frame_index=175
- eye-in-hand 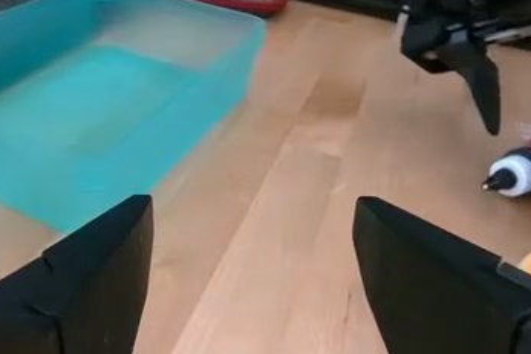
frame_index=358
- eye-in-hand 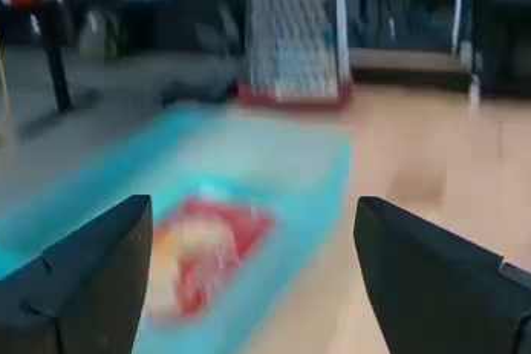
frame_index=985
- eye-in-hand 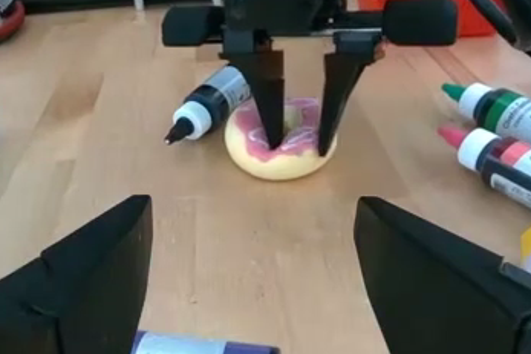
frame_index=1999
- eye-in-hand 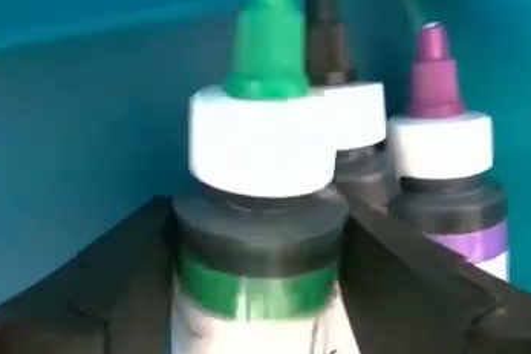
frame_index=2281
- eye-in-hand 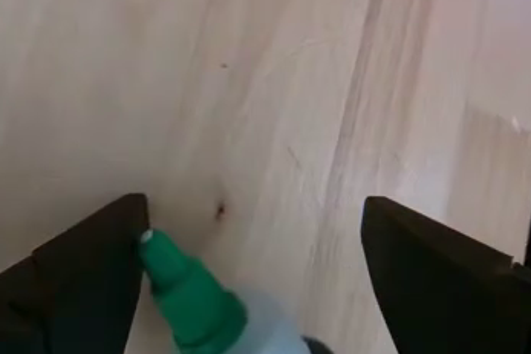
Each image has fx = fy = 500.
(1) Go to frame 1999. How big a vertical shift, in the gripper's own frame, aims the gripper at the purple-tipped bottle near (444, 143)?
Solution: up by 0.5 inches
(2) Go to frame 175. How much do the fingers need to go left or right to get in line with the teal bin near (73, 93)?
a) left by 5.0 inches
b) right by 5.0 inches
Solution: a
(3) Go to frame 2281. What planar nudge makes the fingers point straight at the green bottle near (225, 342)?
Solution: left by 0.2 inches / down by 0.8 inches
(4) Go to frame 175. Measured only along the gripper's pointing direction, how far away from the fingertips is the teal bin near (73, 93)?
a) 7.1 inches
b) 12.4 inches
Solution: b
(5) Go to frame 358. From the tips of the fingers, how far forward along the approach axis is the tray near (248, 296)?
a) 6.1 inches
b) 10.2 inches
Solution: a
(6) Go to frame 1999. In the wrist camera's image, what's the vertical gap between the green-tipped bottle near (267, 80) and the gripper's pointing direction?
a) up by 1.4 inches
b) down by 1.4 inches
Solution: a
